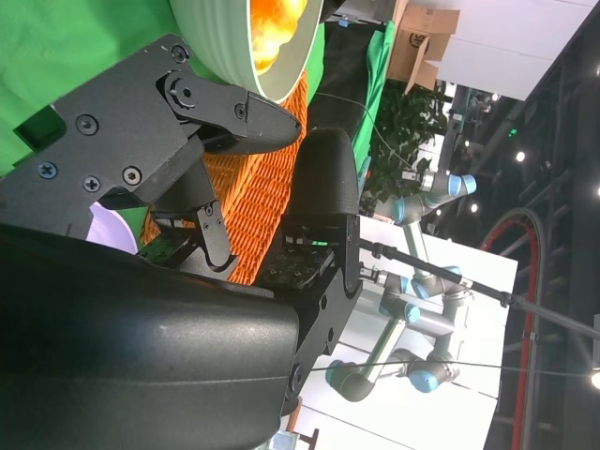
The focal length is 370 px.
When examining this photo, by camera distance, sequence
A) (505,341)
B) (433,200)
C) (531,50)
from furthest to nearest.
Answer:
(505,341), (531,50), (433,200)

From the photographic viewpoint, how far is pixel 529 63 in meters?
2.151

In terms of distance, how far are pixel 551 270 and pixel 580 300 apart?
0.729 m

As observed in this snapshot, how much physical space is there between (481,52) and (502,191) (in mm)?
3495

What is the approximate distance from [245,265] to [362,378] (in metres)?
1.095

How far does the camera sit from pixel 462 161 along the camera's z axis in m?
5.360

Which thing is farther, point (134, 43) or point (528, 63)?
point (528, 63)

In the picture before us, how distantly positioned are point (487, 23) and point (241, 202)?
216.3cm

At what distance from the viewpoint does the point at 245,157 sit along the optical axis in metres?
0.311

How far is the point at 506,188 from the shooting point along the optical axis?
5092mm

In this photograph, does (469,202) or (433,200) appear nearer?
(433,200)

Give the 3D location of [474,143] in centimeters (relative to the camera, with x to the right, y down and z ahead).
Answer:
(252.3, -118.8, 538.4)

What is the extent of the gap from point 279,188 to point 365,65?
31.20 inches

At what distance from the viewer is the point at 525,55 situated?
6.939 feet

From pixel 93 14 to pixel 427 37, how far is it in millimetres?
2111

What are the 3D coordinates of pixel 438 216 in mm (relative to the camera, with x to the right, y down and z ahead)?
(1925, -112, 5254)

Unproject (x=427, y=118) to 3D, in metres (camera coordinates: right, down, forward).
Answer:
(1.295, -1.108, 3.823)

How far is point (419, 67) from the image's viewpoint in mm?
2156

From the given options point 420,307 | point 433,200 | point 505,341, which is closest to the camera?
point 433,200

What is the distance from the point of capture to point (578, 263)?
10.259ft

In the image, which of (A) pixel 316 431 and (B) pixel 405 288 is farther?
(B) pixel 405 288

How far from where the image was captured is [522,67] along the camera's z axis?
7.150 ft

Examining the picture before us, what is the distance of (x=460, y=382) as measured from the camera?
1.727 meters
